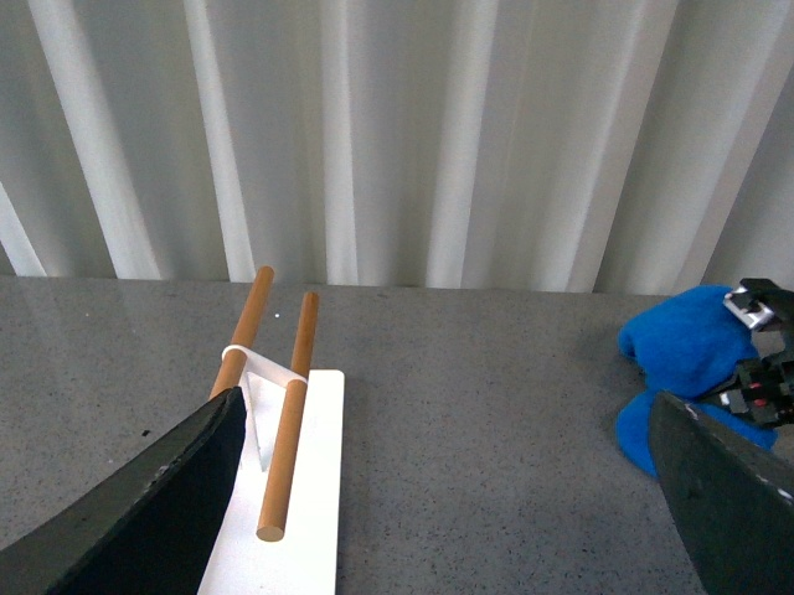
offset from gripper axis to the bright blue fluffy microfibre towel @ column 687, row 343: 24.3 centimeters right and 17.2 centimeters down.
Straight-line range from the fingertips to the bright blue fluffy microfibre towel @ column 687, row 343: 40.3 centimeters.
